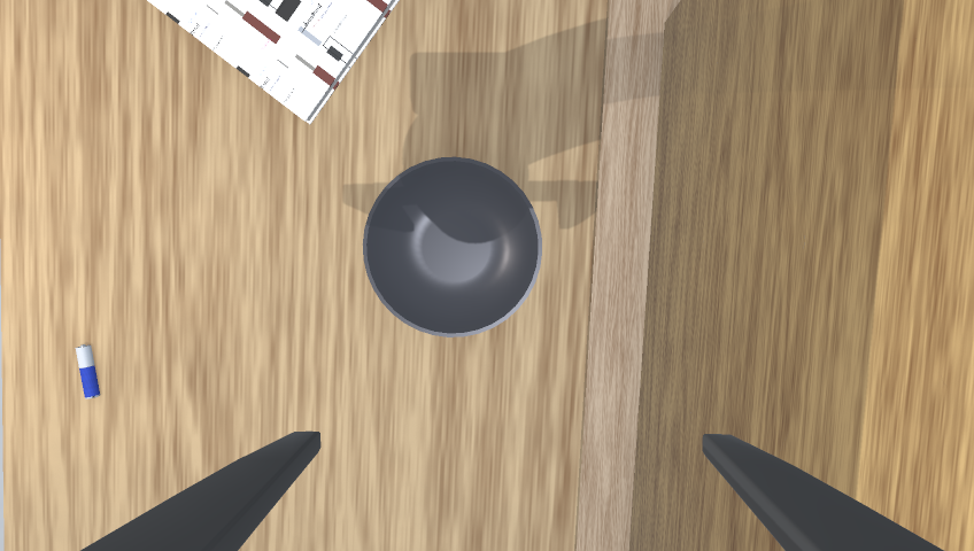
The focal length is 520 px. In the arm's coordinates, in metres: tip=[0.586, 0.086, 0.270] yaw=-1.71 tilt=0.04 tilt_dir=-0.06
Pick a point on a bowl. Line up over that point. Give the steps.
Bowl: pixel (451, 247)
Going straight down, the gripper lands at: (509, 307)
Offset right in the image ≈ -0.046 m
Offset up in the image ≈ 0.046 m
Image right, in the arm's axes = (cos(yaw), sin(yaw)) = (cos(-1.71), sin(-1.71)) = (-0.139, -0.990)
Image up, in the arm's axes = (-sin(yaw), cos(yaw)) = (0.990, -0.139)
Move = offset right × image right + offset up × image up = -0.046 × (-0.139, -0.990) + 0.046 × (0.990, -0.139) = (0.052, 0.039) m
Goal = tip + move = (0.586, 0.086) + (0.052, 0.039) = (0.638, 0.125) m
Length of the move = √(0.052² + 0.039²) = 0.065 m
Lined up before the move (within 0.02 m)? 0.065 ≥ 0.02, so no
